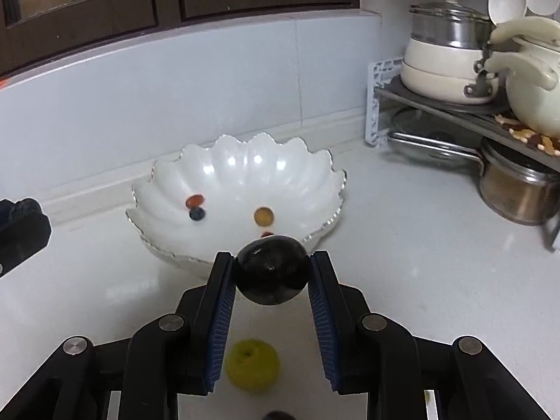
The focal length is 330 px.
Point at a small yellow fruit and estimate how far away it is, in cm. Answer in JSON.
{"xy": [250, 364], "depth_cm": 22.9}
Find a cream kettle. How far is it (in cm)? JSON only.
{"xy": [541, 99], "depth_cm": 30.1}
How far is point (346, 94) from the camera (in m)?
0.607
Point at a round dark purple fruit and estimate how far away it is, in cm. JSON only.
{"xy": [271, 268], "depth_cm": 10.9}
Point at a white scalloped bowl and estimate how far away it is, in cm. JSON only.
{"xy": [238, 178], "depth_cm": 52.1}
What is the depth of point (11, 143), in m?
0.396
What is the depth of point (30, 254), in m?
0.115
